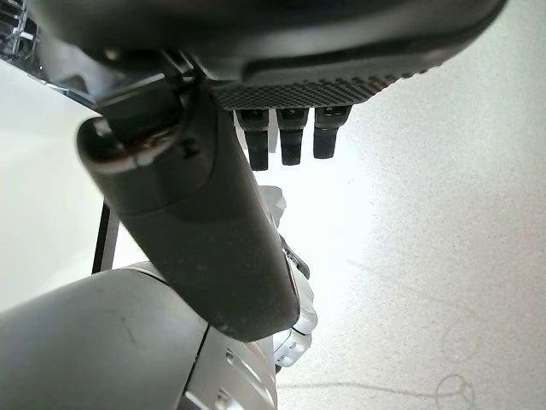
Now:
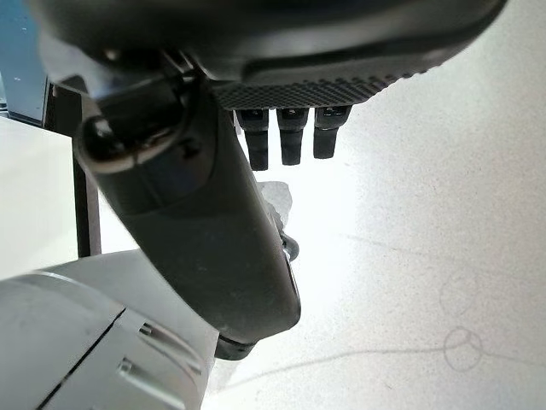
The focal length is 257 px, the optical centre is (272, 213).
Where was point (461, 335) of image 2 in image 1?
[456, 384]
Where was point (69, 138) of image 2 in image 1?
hidden
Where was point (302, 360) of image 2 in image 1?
[291, 386]
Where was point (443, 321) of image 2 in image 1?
[438, 368]
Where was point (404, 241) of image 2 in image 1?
[411, 282]
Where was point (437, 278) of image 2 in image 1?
[438, 323]
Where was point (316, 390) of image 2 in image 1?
out of view
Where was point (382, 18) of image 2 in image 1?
on the gripper
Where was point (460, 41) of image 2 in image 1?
on the gripper
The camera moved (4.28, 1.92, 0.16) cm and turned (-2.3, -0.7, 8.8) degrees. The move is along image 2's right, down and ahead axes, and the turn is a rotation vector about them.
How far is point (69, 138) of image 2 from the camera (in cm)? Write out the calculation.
Match in image 1: hidden, so can't triangulate
Depth by eye ≈ 61.0 cm
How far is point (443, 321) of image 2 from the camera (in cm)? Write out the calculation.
Match in image 1: (438, 368)
Lens distortion: small
With the camera's turn undone = (438, 368) rotated by (2.3, 0.7, -8.8) degrees = (460, 329)
Disparity in x = 460 − 443 = 17 px
Pixels from centre = 460 − 272 = 188 px
Depth = (focal length × move right − pixels from centre × move ahead) ÷ disparity = (257 × 4.28 − 188 × 0.16) ÷ 17 = (1099.96 − 30.08) ÷ 17 = 1069.88 ÷ 17 = 62.9 cm
